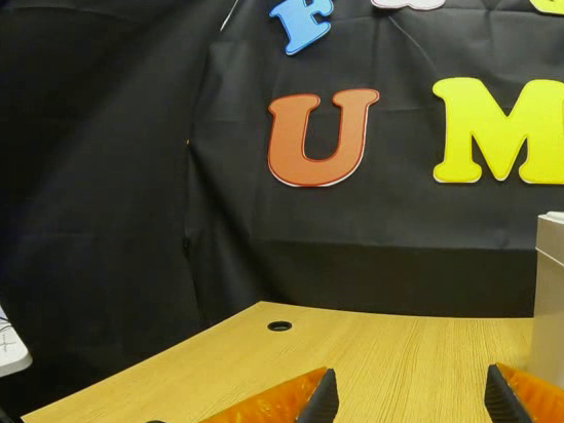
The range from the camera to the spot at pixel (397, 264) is 678 millimetres.
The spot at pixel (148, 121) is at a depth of 833 millimetres.
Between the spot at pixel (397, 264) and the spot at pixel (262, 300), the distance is 378 millimetres.
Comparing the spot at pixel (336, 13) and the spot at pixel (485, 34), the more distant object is the spot at pixel (336, 13).
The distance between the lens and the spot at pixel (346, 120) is 760 millimetres.
